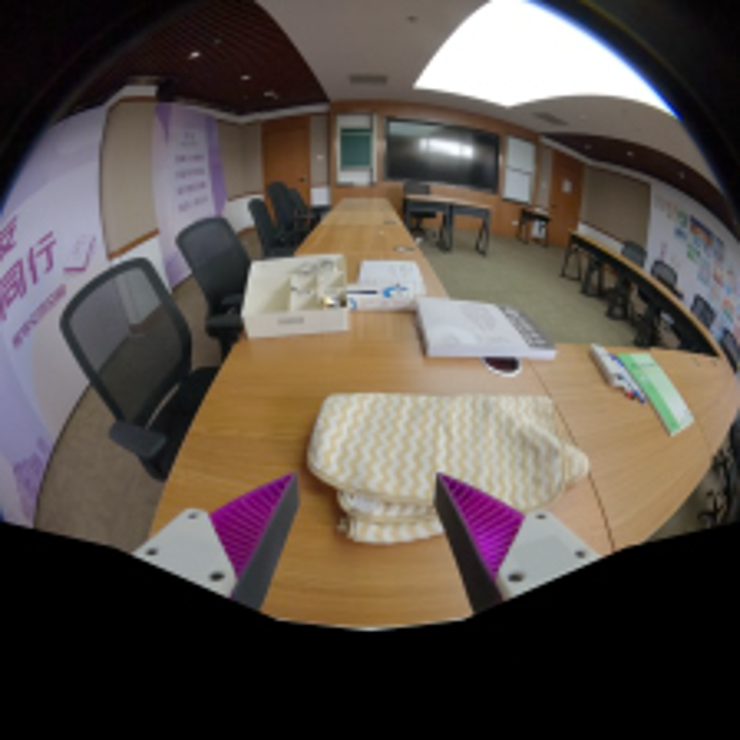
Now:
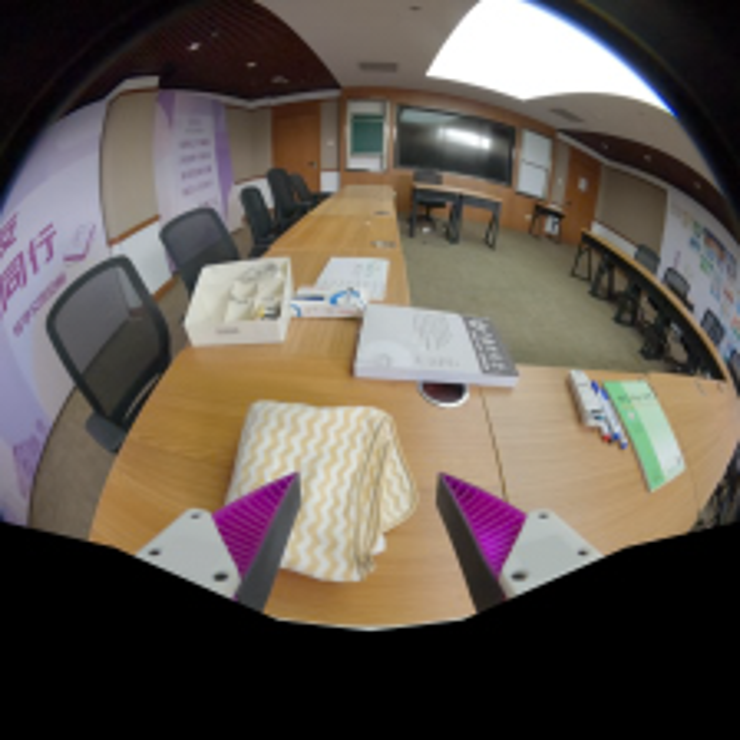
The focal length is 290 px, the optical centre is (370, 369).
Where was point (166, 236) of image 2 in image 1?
[183, 242]
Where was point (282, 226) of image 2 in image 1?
[286, 238]
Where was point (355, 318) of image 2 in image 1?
[407, 310]
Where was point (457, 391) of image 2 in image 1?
[511, 365]
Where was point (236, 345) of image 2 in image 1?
[298, 335]
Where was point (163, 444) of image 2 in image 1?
[243, 430]
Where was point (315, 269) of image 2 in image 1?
[352, 270]
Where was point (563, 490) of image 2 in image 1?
[609, 433]
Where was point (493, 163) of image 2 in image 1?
[478, 171]
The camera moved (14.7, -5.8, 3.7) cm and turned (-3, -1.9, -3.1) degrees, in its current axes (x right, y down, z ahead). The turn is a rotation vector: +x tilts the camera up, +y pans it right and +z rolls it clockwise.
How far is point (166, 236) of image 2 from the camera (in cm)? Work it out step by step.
Same point in image 1: (183, 242)
Lens distortion: too large to triangulate
Depth ≈ 93.1 cm
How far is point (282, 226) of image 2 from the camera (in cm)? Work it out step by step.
Same point in image 1: (286, 238)
Lens distortion: too large to triangulate
Depth ≈ 193.8 cm
